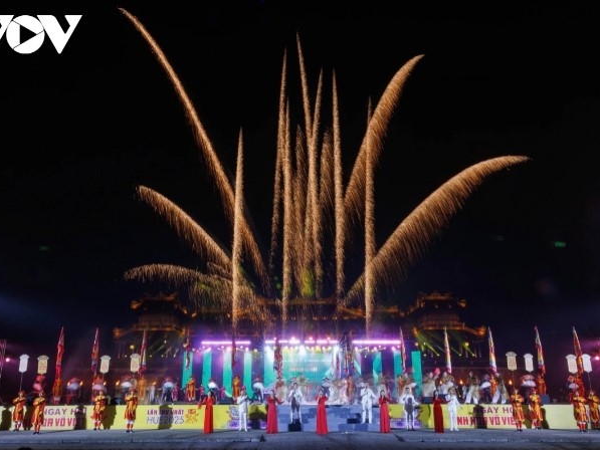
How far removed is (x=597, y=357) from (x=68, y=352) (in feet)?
143

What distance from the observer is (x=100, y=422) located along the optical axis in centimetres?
2087

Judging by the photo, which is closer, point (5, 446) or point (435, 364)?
point (5, 446)

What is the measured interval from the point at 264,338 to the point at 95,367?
12.1m

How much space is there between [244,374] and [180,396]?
5098mm

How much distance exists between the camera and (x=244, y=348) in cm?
3884

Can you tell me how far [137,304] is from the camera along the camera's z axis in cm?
4756

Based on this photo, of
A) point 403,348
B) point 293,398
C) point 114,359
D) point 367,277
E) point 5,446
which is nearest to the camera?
point 5,446

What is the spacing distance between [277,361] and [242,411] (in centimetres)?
1137

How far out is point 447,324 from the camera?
4733cm

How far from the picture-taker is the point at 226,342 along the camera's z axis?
38683 millimetres

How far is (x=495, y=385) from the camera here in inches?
1147

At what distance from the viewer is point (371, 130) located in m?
24.4

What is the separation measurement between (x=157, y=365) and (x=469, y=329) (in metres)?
27.1

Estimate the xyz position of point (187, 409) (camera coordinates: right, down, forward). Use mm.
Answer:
(-4632, 7584, 21463)

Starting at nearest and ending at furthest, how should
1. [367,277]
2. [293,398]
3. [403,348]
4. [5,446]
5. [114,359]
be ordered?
[5,446] → [293,398] → [367,277] → [403,348] → [114,359]

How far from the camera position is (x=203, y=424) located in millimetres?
21092

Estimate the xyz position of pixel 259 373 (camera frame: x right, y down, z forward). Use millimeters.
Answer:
(-2990, 10993, 38840)

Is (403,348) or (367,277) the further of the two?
(403,348)

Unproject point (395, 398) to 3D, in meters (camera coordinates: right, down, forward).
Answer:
(5.80, 10.55, 32.10)

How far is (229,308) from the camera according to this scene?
150ft

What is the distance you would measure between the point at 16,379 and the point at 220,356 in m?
15.8

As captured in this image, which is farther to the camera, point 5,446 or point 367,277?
point 367,277
